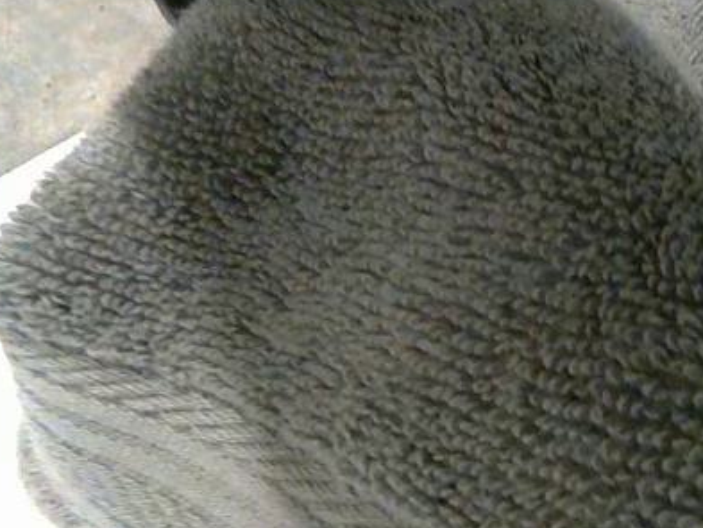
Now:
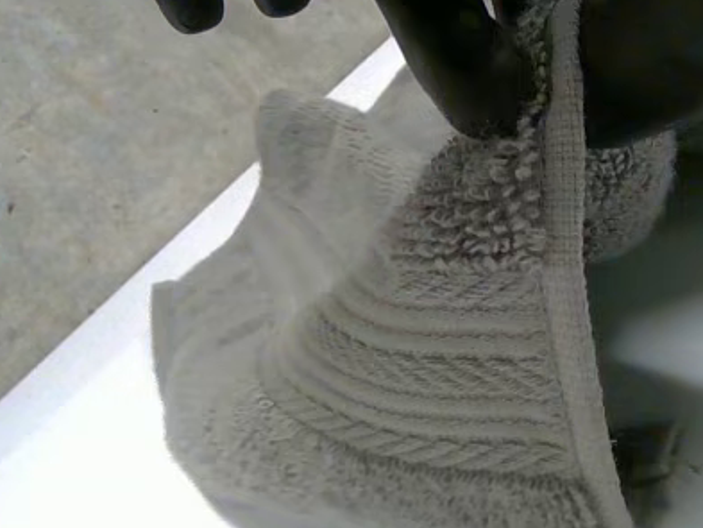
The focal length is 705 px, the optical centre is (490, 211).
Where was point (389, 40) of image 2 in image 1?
out of view
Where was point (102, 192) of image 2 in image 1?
[38, 70]
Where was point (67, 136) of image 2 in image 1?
[13, 14]
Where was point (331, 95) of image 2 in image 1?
hidden
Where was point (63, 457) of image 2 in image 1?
out of view
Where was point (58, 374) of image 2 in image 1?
out of view
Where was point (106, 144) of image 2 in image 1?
[49, 28]
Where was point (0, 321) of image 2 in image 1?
out of view
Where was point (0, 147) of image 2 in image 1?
out of view
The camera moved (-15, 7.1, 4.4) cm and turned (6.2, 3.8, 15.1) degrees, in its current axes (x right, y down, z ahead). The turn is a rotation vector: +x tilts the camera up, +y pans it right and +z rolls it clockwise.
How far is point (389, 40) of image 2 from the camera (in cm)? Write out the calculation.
In image 1: out of view, so can't triangulate
Depth ≈ 71.2 cm
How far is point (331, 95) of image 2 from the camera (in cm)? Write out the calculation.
In image 1: hidden, so can't triangulate
Depth ≈ 66.8 cm
